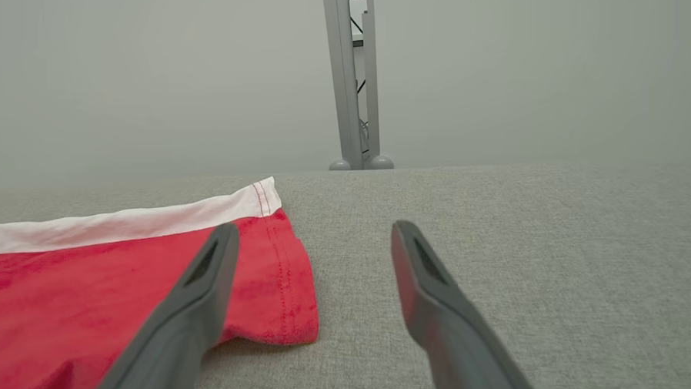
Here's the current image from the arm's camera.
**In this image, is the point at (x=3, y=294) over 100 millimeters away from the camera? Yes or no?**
Yes.

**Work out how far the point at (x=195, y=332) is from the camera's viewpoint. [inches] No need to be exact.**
About 3 inches from the camera.

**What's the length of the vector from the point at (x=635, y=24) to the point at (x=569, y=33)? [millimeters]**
Approximately 80 millimeters.

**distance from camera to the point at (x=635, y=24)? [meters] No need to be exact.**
About 0.52 meters from the camera.

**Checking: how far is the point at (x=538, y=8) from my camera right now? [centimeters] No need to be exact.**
That's 53 centimeters.

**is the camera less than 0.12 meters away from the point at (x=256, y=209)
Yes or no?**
No.

